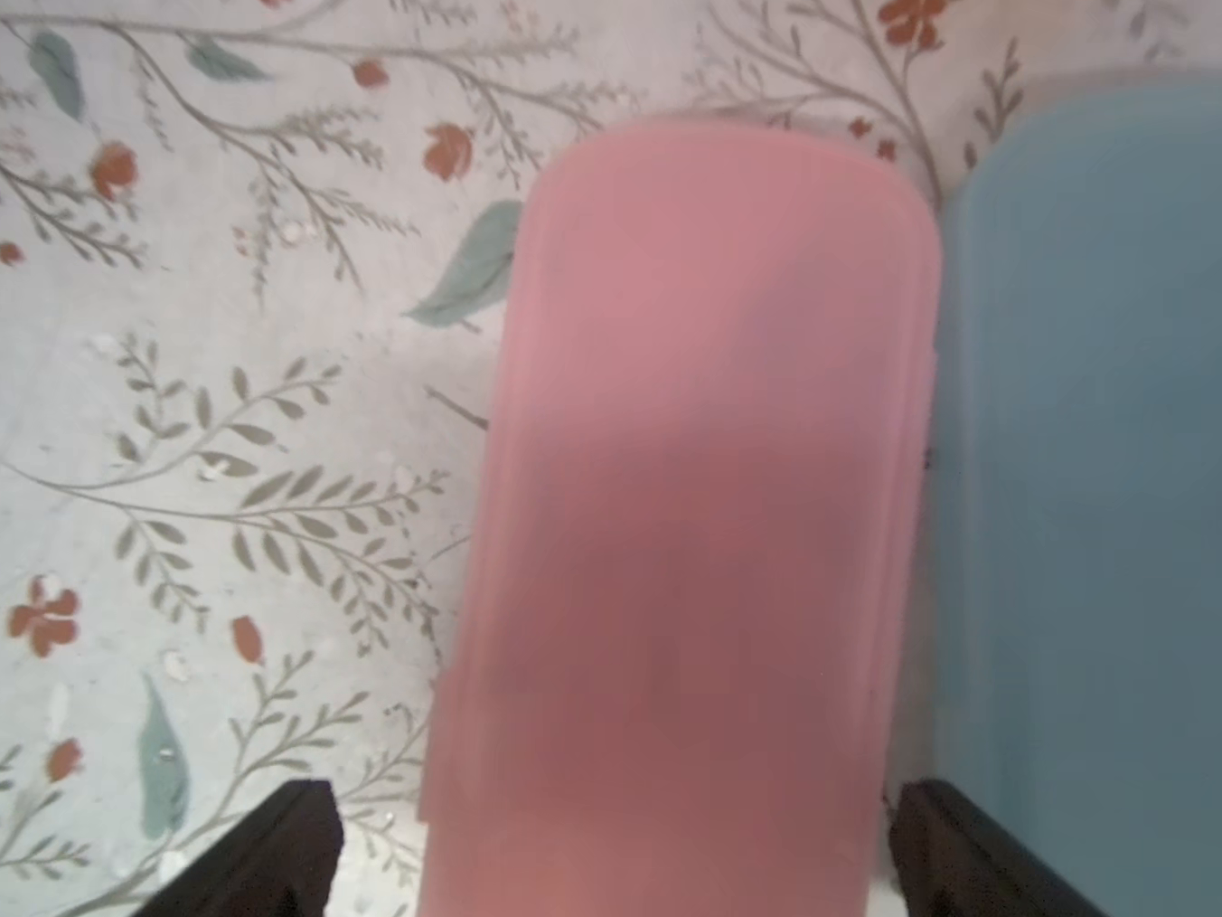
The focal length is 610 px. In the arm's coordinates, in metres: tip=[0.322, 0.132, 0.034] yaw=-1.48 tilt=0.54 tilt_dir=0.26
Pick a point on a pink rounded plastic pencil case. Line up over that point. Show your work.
Pink rounded plastic pencil case: pixel (667, 685)
Where the gripper would land: (631, 762)
Gap right in the picture ≈ 0.007 m
Gap up in the picture ≈ 0.014 m
Picture right, in the arm's axes = (cos(yaw), sin(yaw)) = (cos(-1.48), sin(-1.48)) = (0.091, -0.996)
Picture up, in the arm's axes = (-sin(yaw), cos(yaw)) = (0.996, 0.091)
Move = gap right × picture right + gap up × picture up = 0.007 × (0.091, -0.996) + 0.014 × (0.996, 0.091) = (0.015, -0.006) m
Target = tip + move = (0.322, 0.132) + (0.015, -0.006) = (0.337, 0.126) m
Length of the move = √(0.015² + (-0.006)²) = 0.016 m
Already lined up (within 0.02 m)? 0.016 < 0.02, so yes
